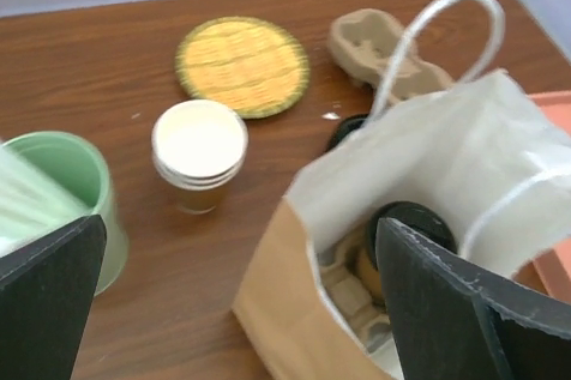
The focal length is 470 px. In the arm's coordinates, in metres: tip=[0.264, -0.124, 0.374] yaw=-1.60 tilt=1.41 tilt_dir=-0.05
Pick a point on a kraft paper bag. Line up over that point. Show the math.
Kraft paper bag: pixel (470, 152)
Going straight down, the gripper lands at: (204, 376)
Gap right in the picture ≈ 0.209 m
Gap up in the picture ≈ 0.152 m
Picture right, in the arm's axes = (cos(yaw), sin(yaw)) = (cos(-1.60), sin(-1.60)) = (-0.029, -1.000)
Picture up, in the arm's axes = (-sin(yaw), cos(yaw)) = (1.000, -0.029)
Move = gap right * picture right + gap up * picture up = 0.209 * (-0.029, -1.000) + 0.152 * (1.000, -0.029) = (0.146, -0.213) m
Goal = tip + move = (0.264, -0.124) + (0.146, -0.213) = (0.410, -0.337) m
Distance to move = sqrt(0.146^2 + (-0.213)^2) = 0.258 m
Already lined up (within 0.02 m)? 0.258 >= 0.02, so no
